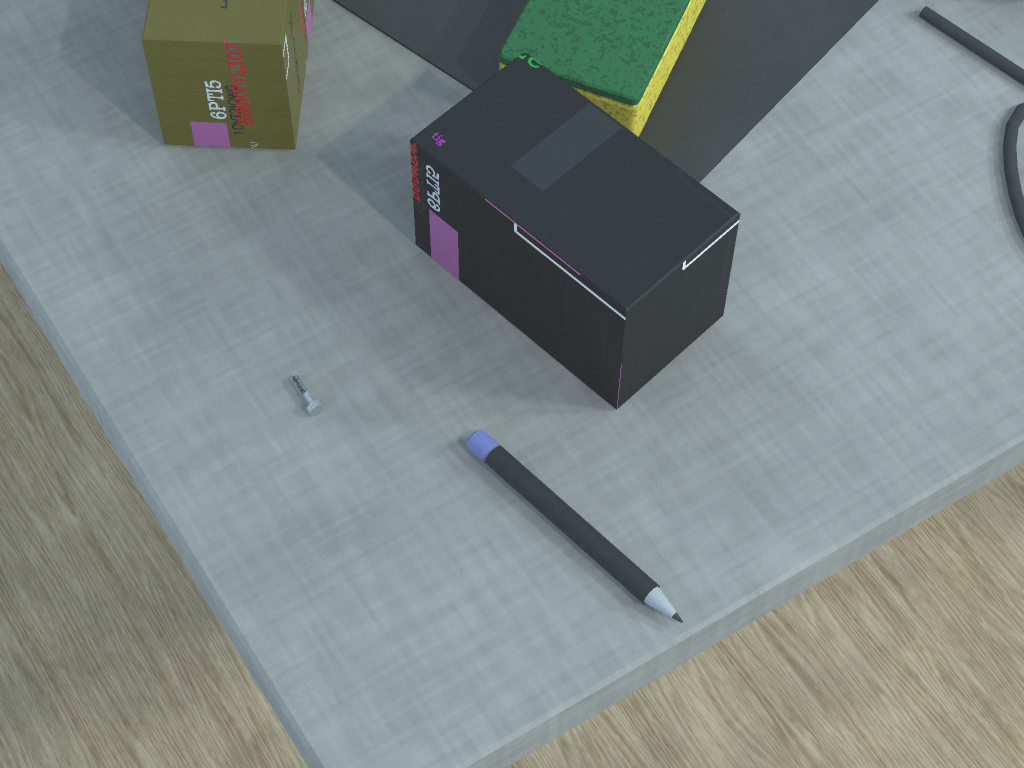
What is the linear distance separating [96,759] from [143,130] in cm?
74.7

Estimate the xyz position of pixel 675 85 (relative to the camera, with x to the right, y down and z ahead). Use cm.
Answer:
(7.7, -14.0, 96.1)

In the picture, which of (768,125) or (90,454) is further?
(90,454)

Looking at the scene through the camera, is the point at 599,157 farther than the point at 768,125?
No

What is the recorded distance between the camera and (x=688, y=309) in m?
0.86

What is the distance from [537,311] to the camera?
0.86 m

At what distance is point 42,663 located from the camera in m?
1.60

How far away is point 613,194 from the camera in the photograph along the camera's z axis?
2.737 ft

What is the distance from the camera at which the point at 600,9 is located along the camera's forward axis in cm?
93.9

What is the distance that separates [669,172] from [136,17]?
298 millimetres

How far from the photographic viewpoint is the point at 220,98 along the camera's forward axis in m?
0.91

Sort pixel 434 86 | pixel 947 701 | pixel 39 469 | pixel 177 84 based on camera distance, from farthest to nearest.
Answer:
1. pixel 39 469
2. pixel 947 701
3. pixel 434 86
4. pixel 177 84

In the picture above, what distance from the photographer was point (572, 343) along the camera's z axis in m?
0.86

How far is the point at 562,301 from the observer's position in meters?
0.84

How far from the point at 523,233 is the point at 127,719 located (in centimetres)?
86.8

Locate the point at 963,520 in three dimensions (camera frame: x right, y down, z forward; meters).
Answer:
(0.370, 0.112, 1.674)

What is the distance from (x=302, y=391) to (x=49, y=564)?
84.2 centimetres
